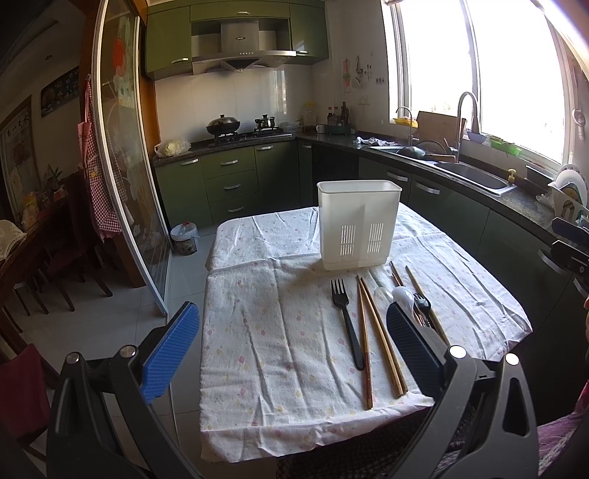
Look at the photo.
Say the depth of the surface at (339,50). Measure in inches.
62.3 in
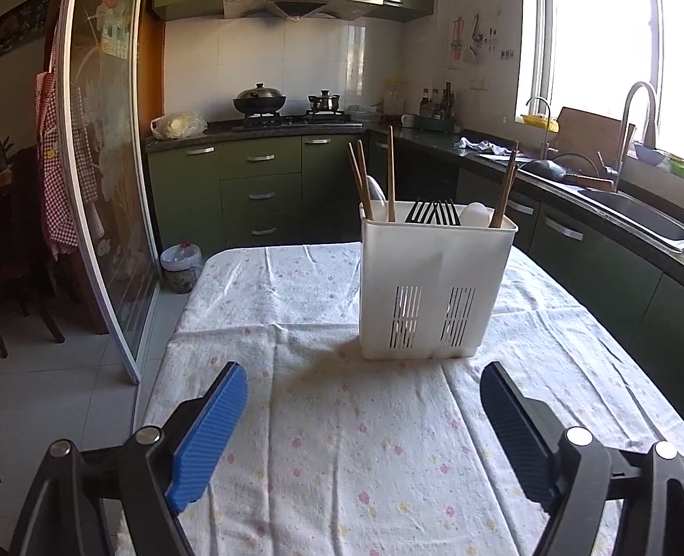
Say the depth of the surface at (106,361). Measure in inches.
48.4 in
